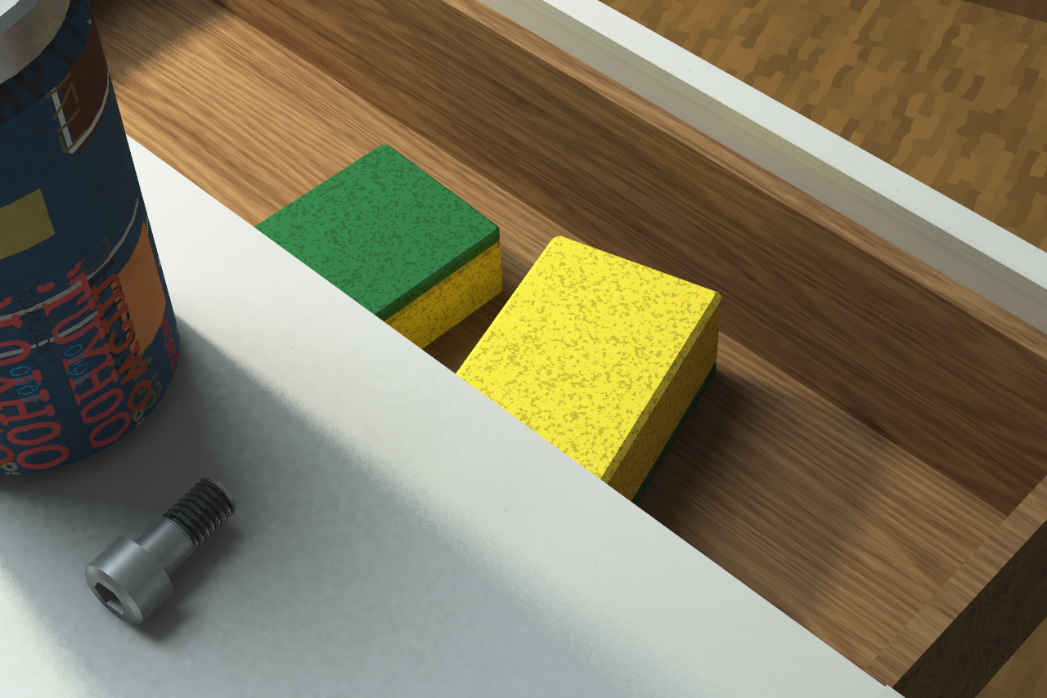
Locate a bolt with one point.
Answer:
[157, 553]

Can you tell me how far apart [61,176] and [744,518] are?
26.0 cm

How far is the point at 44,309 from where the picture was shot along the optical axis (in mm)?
419

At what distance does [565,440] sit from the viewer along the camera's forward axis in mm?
545

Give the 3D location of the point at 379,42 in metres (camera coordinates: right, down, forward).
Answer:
(-0.054, -0.114, 0.674)

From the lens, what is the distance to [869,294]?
21.81 inches

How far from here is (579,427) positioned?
0.548 m

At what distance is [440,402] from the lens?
0.476 meters

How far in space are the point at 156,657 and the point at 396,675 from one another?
0.057 m

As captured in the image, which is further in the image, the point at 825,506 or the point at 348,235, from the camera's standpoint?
the point at 348,235

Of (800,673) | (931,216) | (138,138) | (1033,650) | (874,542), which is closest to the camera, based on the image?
(800,673)

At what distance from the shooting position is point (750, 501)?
1.893 ft

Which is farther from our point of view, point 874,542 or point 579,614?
point 874,542

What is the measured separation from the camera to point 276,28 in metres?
0.725

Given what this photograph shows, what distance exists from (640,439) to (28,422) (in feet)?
0.626

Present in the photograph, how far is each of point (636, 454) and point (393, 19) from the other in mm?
201

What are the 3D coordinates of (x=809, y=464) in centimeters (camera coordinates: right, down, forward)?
(9.2, 3.7, 58.6)

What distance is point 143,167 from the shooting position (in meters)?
0.538
